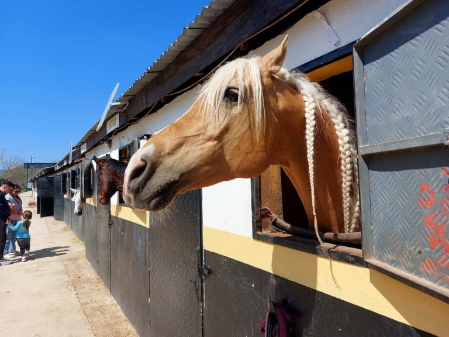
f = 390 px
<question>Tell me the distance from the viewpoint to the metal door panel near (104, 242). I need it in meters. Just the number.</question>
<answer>4.4</answer>
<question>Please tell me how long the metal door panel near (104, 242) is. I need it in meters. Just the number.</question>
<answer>1.2</answer>
